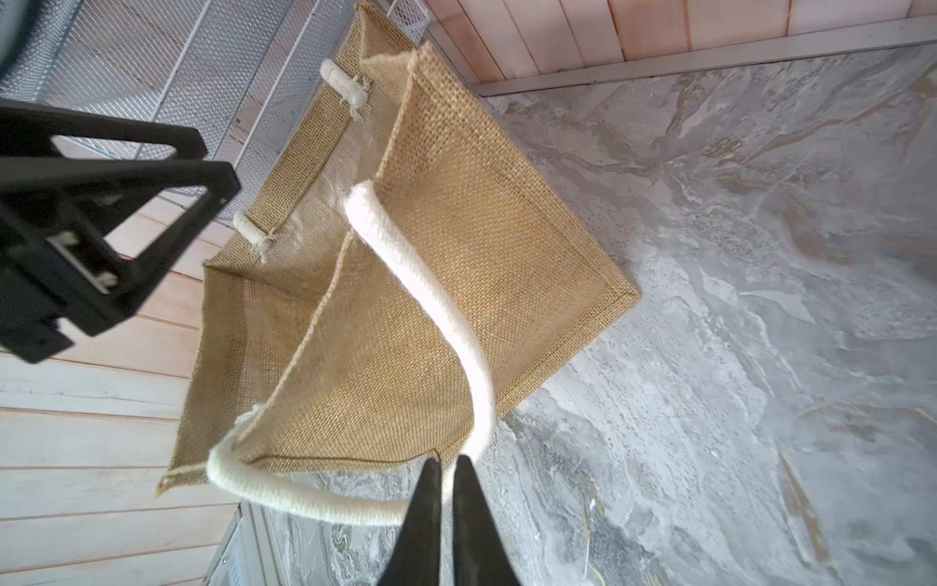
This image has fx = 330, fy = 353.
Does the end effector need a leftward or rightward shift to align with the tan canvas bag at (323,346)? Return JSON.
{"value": "left"}

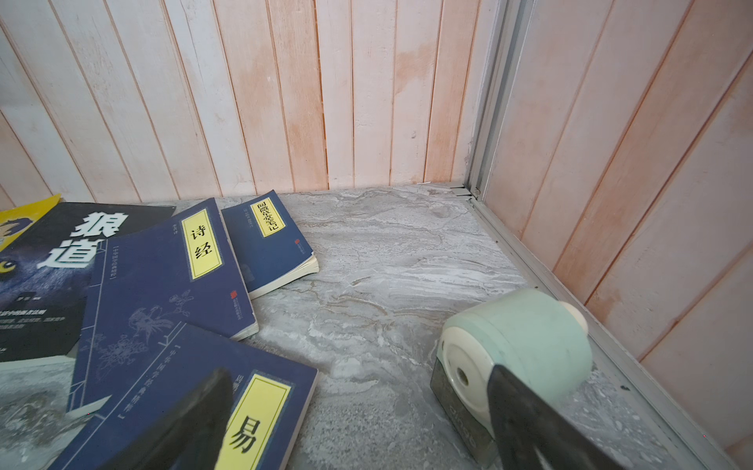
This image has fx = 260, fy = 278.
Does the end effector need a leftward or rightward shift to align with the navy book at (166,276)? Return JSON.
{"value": "left"}

